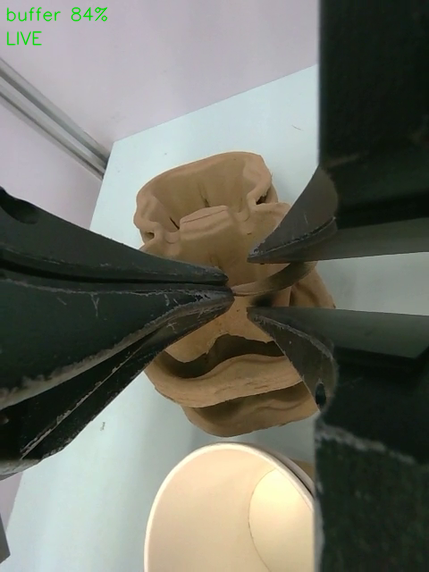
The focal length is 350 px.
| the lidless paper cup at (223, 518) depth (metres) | 0.195 |
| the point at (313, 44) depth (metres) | 0.331 |
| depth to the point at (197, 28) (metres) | 0.333 |
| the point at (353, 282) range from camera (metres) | 0.256 |
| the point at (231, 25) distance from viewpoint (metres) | 0.326 |
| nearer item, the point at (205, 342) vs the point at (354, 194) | point at (354, 194) |
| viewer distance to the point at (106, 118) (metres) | 0.462 |
